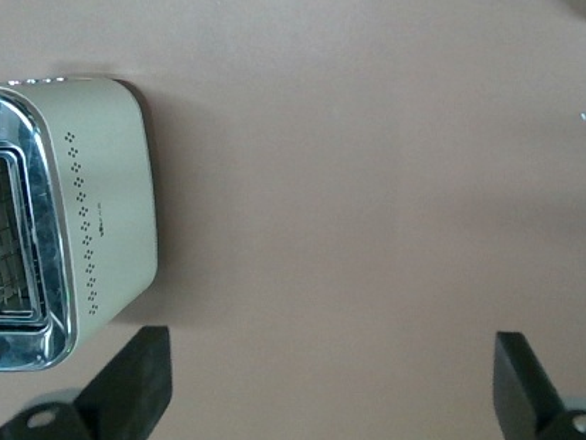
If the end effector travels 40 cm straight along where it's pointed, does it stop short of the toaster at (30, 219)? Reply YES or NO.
NO
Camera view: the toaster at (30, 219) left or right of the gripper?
For the toaster at (30, 219), it's left.
